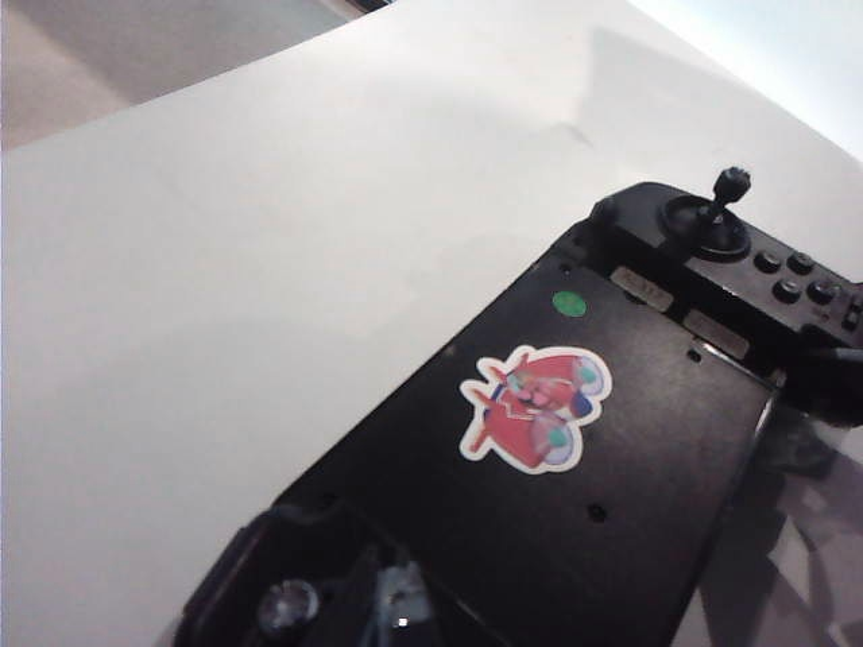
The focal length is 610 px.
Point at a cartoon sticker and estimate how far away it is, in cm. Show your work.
Position in the image: (534, 401)
Endpoints: (475, 408), (601, 412)
Size in the image = √((601 - 475)² + (412 - 408)²) = 126 px
Actual size ≈ 3.3 cm
Distance from the camera = focal length × actual size / size in the image = 610 × 3.3 / 126 = 16.0 cm
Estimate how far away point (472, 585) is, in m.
0.12
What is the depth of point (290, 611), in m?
0.11
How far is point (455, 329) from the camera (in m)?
0.20
